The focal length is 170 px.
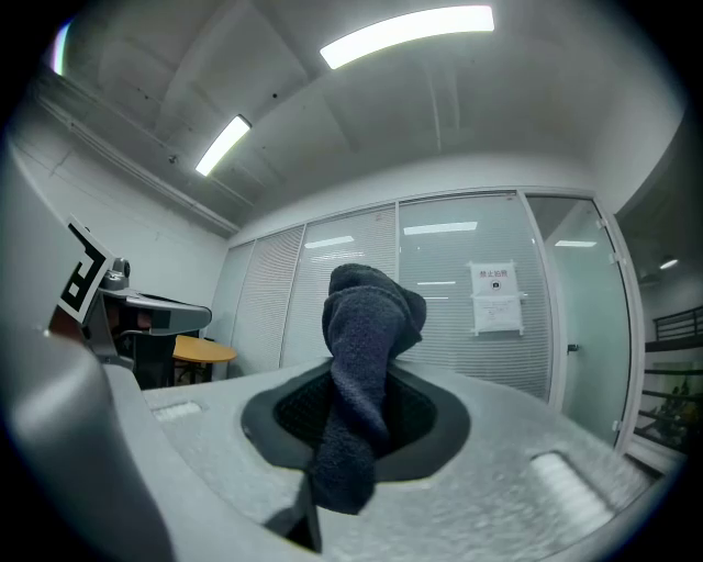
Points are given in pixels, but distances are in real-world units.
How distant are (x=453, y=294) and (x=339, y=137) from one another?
2.751 metres

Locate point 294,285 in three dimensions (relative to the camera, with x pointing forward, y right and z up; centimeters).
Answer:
(179.2, -65.2, -10.2)

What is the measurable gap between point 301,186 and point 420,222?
84.33 inches

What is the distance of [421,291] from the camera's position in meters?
1.191

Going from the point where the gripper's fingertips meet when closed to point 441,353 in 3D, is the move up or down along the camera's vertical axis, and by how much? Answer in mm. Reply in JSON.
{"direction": "down", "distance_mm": 470}

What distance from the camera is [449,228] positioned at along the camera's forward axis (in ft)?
4.091

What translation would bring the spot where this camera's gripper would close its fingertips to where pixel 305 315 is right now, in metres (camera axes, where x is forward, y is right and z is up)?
(1.480, -0.463, -0.331)

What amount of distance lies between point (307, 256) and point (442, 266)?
4.590ft

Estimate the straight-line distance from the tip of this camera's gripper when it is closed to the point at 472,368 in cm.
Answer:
122.8

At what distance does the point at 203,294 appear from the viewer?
2710mm

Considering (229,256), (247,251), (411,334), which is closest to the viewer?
(411,334)

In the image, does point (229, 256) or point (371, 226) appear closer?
point (371, 226)

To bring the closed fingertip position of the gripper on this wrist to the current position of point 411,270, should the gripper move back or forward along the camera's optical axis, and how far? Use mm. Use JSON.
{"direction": "forward", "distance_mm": 1171}

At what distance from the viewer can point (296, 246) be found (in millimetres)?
2030

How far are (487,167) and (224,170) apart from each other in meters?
4.335

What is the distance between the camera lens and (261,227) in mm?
2655

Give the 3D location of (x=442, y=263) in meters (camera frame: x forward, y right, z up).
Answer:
(1.188, 0.680, 0.098)

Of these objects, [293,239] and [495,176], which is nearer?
[495,176]

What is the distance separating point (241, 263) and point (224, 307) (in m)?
0.833

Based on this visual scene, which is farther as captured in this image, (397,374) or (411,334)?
(411,334)

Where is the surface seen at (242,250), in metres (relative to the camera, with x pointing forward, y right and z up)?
(2.790, -2.103, 0.491)

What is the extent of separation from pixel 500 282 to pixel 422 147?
5.987ft

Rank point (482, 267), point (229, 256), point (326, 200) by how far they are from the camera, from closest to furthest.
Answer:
point (482, 267) < point (326, 200) < point (229, 256)

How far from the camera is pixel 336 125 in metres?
1.932

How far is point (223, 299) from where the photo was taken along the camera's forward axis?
2.593 m

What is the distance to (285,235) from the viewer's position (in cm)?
223.6

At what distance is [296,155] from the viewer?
97.82 inches
